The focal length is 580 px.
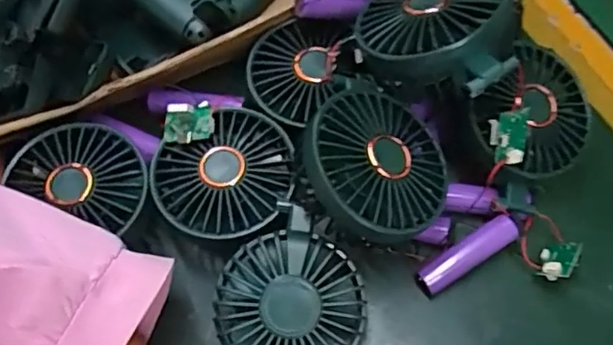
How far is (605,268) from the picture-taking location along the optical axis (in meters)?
0.346

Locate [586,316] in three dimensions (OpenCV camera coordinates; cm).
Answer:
(17.4, 9.0, 33.5)

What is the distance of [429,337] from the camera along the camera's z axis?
1.122ft

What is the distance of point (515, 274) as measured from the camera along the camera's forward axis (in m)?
0.353

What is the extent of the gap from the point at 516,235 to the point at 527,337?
2.49 inches

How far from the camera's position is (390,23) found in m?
0.338

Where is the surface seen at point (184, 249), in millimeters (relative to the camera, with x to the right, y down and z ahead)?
(-78, 52, 384)

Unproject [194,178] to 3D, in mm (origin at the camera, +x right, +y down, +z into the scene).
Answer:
(-66, 6, 359)

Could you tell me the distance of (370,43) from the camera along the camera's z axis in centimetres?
33.4

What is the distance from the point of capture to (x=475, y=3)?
324 mm

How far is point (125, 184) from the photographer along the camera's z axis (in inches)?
14.29

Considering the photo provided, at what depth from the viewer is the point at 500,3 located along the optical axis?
31.6 centimetres

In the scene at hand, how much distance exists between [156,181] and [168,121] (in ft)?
0.129

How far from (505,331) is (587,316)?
0.052m

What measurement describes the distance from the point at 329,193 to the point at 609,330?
19.4 centimetres

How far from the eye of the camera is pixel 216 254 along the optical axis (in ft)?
1.245

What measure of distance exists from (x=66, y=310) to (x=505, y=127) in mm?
249

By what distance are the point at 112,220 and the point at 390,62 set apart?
18.6 centimetres
